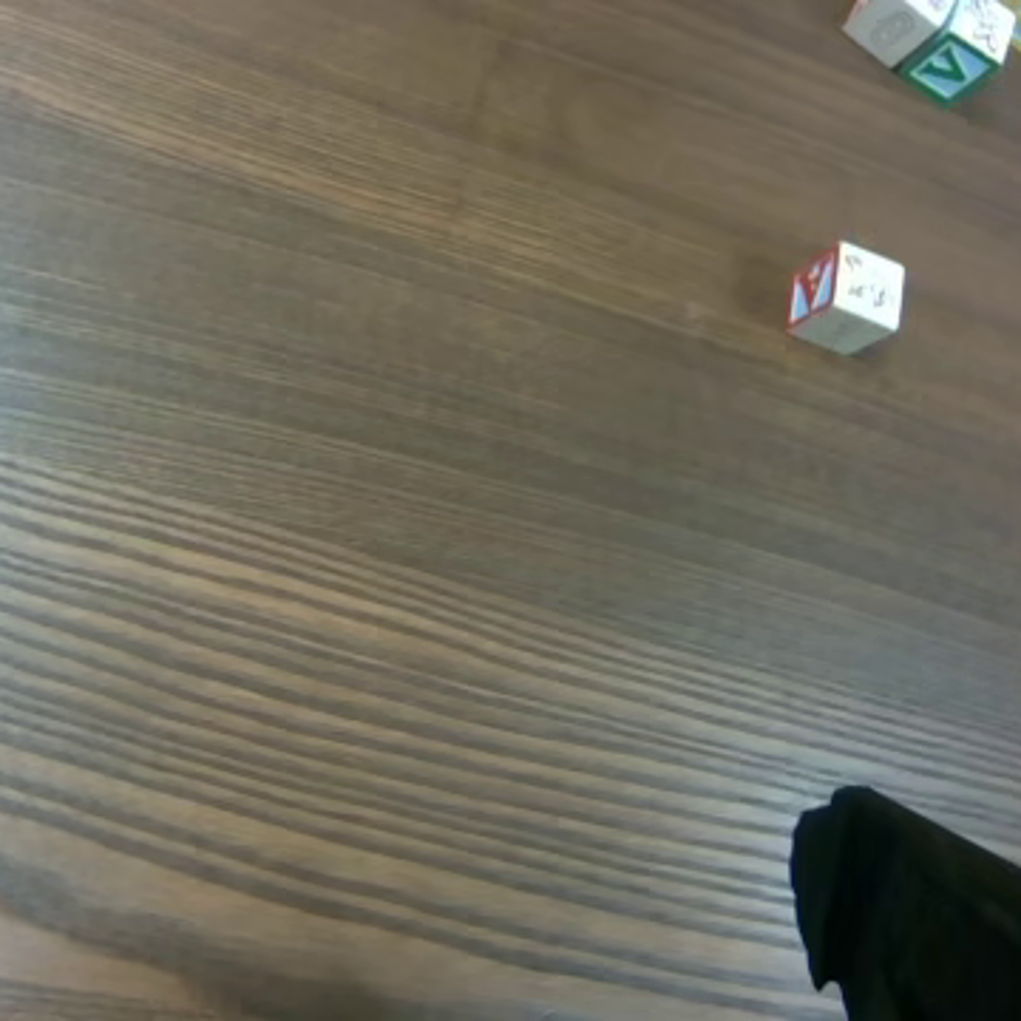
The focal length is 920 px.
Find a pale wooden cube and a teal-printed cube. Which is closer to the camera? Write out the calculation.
Pale wooden cube: pixel (846, 307), depth ≈ 34.9 cm
Teal-printed cube: pixel (960, 58), depth ≈ 40.5 cm
Comparison: 34.9 < 40.5
Closer to the camera: pale wooden cube
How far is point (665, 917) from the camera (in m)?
0.32
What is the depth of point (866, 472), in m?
0.37
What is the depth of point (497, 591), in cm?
32.5
